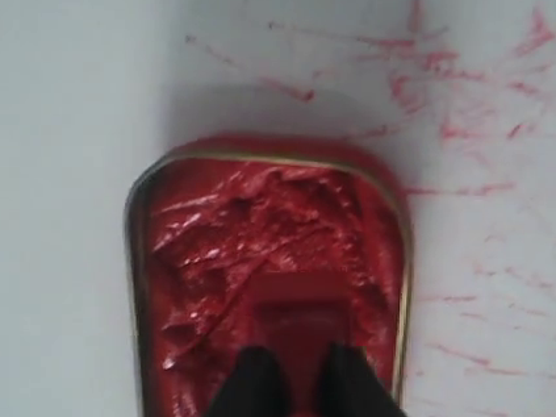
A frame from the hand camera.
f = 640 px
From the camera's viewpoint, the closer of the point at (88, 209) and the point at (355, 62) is the point at (355, 62).
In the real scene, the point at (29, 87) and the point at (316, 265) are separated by 10.5 cm, point to point.
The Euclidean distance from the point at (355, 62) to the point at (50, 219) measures 11.7 cm.
